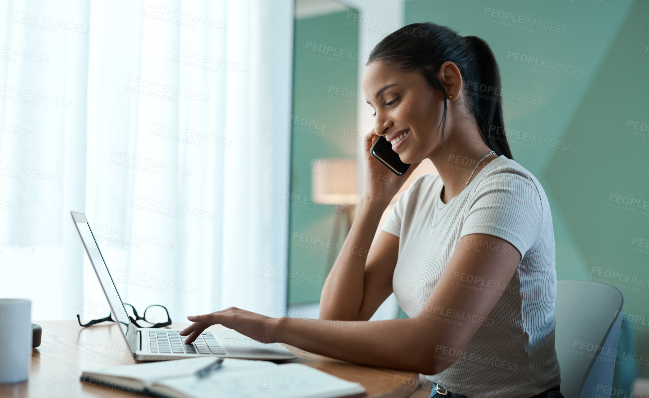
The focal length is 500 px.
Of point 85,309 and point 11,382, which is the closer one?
point 11,382

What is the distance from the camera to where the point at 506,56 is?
310cm

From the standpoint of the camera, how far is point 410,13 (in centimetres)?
346

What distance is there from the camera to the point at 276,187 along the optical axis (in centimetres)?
348

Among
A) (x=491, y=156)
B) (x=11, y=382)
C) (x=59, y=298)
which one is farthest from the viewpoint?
(x=59, y=298)

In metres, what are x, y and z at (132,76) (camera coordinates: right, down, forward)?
(-0.87, -0.56, 2.27)

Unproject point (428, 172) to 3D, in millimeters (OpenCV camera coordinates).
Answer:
(677, -171, 3246)

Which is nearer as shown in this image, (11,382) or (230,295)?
(11,382)

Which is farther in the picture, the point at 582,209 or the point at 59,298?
the point at 582,209

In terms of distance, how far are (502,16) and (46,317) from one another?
2961 mm

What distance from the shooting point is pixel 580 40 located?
2883 mm

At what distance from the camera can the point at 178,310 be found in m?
2.56

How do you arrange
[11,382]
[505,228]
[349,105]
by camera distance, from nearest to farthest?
1. [11,382]
2. [505,228]
3. [349,105]

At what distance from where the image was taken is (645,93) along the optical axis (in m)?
2.70

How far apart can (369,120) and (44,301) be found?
2.50 metres

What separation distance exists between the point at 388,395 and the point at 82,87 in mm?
1842

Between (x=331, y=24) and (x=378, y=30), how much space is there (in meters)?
0.35

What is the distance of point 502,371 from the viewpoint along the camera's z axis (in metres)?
1.07

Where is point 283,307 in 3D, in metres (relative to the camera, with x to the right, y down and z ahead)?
(-0.29, 0.77, 3.54)

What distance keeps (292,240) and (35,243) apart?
1956mm

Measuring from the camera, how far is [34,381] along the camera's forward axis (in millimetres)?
792

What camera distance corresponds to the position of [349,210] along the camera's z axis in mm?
3666

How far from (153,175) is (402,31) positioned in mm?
1555
